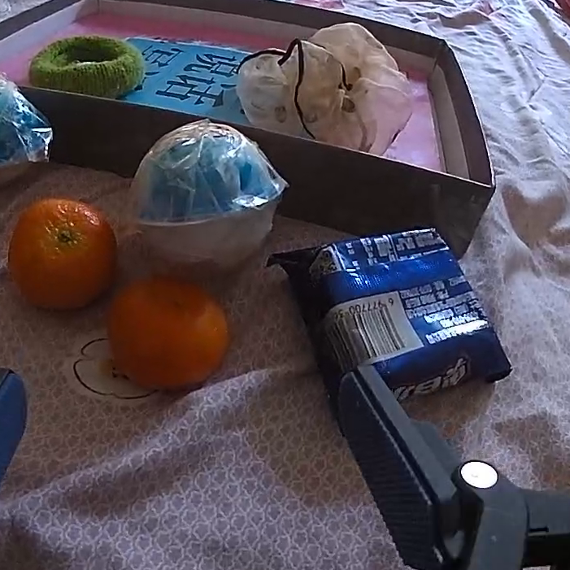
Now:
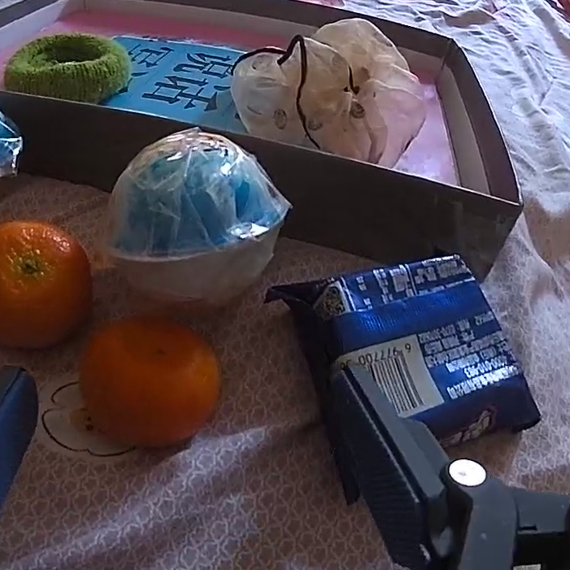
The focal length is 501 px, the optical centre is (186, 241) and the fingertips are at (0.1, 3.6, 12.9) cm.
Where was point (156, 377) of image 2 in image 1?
[173, 328]
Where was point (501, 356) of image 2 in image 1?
[473, 312]
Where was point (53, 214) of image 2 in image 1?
[80, 195]
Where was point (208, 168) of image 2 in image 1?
[217, 151]
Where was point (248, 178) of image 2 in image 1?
[250, 160]
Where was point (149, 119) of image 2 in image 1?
[163, 112]
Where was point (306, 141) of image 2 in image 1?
[303, 133]
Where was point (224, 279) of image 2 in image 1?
[230, 241]
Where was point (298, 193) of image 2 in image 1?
[296, 176]
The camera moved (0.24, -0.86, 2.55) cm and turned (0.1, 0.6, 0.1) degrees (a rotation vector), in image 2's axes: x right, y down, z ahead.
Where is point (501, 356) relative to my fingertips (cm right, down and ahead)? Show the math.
Match in image 1: (473, 312)
Lens distortion: too large to triangulate
Estimated depth ≈ 11.8 cm
Right of the camera ≈ 8.9 cm
Down from the camera ≈ 3.2 cm
Offset = (right, down, depth) − fingertips = (8.9, 3.2, 11.8) − (0.1, 3.6, 12.9) = (8.8, -0.4, -1.1) cm
Between the fingers? no
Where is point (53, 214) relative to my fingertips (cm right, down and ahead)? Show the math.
Match in image 1: (80, 195)
Lens distortion: too large to triangulate
Estimated depth ≈ 18.7 cm
Right of the camera = (x − centre x) × depth ÷ focal length = (53 − 186) × 18.7 ÷ 501 = -5.0 cm
Down from the camera = (y − centre y) × depth ÷ focal length = (214 − 241) × 18.7 ÷ 501 = -1.0 cm
Offset = (right, down, depth) − fingertips = (-5.0, -1.0, 18.7) − (0.1, 3.6, 12.9) = (-5.1, -4.6, 5.8) cm
Between the fingers? no
